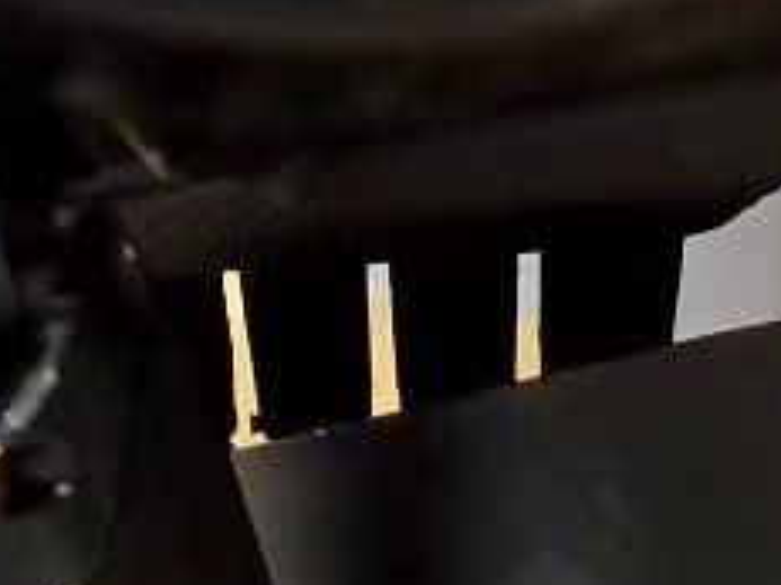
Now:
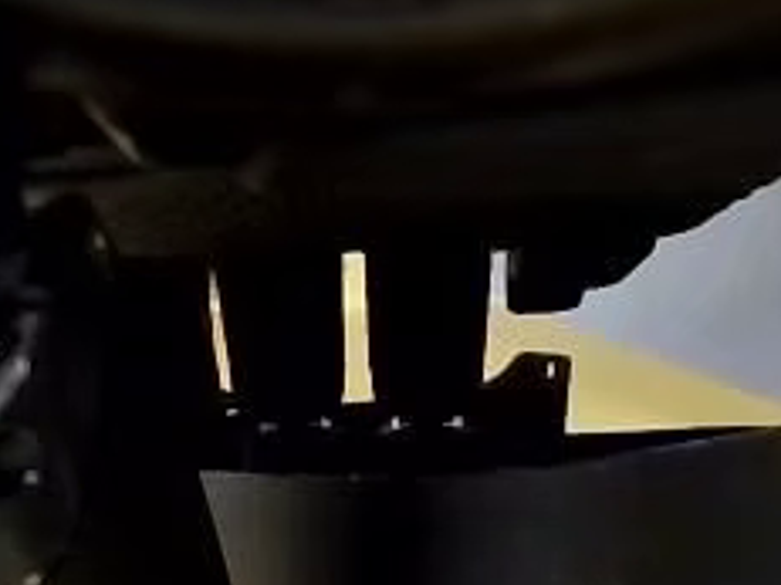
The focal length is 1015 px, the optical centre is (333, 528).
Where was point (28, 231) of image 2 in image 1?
on the gripper
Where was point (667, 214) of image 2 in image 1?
on the gripper
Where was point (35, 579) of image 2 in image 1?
on the gripper
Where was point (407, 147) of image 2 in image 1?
on the gripper
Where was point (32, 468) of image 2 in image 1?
on the gripper
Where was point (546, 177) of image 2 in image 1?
on the gripper
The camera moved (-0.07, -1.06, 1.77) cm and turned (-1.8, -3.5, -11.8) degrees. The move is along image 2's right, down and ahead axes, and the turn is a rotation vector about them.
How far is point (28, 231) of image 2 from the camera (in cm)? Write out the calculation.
Match in image 1: it moves with the camera, so can't triangulate
Depth by eye ≈ 6.2 cm
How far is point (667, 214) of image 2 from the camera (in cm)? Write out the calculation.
Match in image 1: it moves with the camera, so can't triangulate
Depth by eye ≈ 7.4 cm
